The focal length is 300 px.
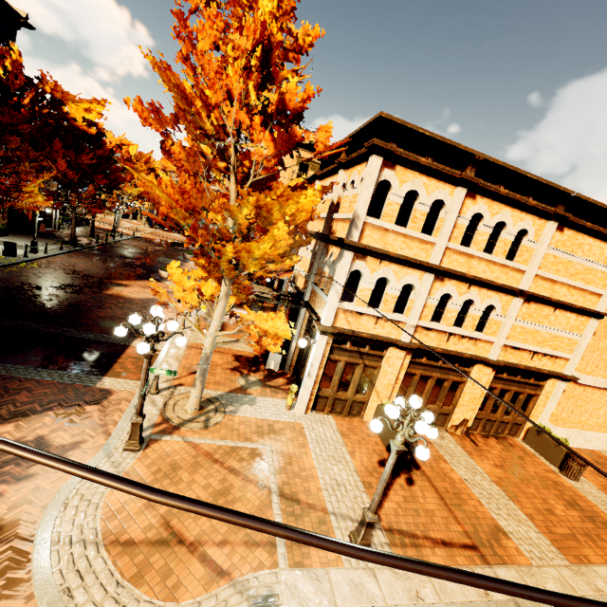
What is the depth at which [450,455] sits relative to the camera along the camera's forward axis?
10789 mm

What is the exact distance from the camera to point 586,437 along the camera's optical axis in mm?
14172

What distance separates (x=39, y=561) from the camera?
4.94 m

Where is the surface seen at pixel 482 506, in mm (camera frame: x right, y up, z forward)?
(5182, -5897, 8797)

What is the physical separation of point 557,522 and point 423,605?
625 cm

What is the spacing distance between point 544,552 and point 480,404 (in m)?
5.23

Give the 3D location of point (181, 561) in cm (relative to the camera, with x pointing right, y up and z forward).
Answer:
(-221, -469, 551)

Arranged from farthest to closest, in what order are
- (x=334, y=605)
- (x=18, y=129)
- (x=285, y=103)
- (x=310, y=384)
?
(x=18, y=129), (x=310, y=384), (x=285, y=103), (x=334, y=605)

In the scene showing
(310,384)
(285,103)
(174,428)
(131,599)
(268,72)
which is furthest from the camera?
(310,384)

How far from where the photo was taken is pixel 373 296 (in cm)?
1031

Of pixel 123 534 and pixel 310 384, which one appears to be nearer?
pixel 123 534

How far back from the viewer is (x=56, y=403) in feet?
27.3

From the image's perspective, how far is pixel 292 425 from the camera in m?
10.0

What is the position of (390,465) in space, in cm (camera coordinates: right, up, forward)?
(175, -325, 611)

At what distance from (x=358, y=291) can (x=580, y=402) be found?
479 inches

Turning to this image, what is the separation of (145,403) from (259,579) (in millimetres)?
5705

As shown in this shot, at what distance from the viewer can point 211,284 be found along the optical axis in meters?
9.22

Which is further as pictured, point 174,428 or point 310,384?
point 310,384

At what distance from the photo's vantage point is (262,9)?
252 inches

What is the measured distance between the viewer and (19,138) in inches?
656

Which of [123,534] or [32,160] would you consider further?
[32,160]

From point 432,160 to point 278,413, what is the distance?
9.47 m

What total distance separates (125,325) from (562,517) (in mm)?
17667
